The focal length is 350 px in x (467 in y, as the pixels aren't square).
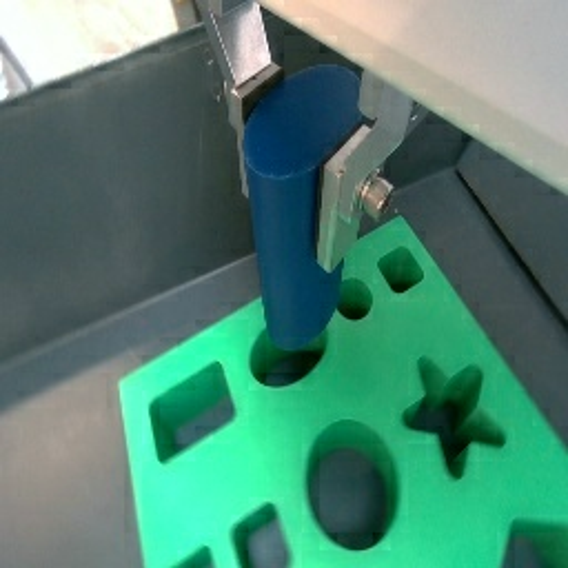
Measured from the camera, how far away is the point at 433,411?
25.1 cm

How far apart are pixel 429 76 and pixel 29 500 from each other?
0.328 meters

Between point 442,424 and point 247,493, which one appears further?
point 442,424

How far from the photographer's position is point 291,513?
0.632ft

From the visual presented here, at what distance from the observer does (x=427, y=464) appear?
19.5 cm

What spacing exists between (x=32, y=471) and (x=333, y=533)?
234mm

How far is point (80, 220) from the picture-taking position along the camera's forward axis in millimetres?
274

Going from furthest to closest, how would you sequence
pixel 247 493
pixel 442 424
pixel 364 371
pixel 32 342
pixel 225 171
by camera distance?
pixel 32 342 > pixel 225 171 > pixel 442 424 > pixel 364 371 > pixel 247 493

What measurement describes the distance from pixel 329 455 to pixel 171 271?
184 mm

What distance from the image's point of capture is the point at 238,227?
319mm

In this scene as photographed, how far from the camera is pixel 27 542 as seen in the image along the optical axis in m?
0.248

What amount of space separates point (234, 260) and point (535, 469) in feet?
0.828

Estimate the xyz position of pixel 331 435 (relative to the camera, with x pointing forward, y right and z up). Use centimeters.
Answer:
(22.3, 3.5, -7.4)

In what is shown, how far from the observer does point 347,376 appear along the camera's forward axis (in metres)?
0.223

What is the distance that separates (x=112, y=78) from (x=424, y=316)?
0.811 feet

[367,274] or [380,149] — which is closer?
[380,149]

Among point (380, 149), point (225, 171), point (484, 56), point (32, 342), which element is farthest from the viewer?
point (32, 342)

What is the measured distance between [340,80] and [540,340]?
0.249 metres

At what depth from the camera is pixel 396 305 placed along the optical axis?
24.0 centimetres

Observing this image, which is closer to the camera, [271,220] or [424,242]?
[271,220]

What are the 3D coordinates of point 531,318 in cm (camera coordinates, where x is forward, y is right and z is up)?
(27.8, 20.6, -2.1)

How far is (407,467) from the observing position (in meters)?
0.196

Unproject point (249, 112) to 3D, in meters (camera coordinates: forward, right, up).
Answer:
(0.127, -0.010, 0.048)
